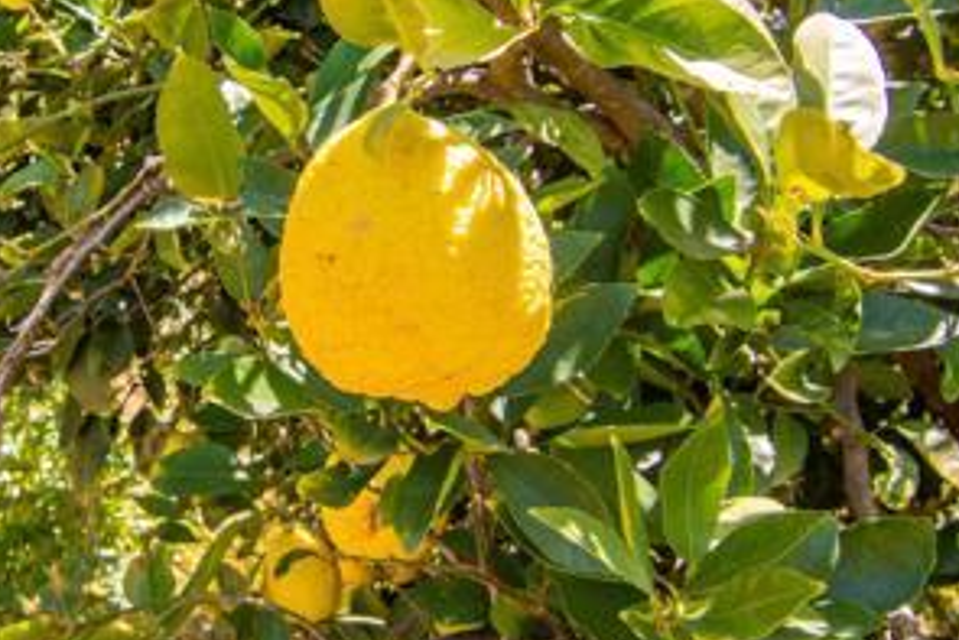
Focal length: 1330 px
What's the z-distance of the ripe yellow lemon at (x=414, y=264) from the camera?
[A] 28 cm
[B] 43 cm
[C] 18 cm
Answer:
B
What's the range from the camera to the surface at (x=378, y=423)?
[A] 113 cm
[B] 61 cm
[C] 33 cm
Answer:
B
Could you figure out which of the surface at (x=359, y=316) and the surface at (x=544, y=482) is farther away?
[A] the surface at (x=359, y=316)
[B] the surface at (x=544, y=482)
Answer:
B
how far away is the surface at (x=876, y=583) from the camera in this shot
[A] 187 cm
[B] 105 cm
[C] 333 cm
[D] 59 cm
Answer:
D
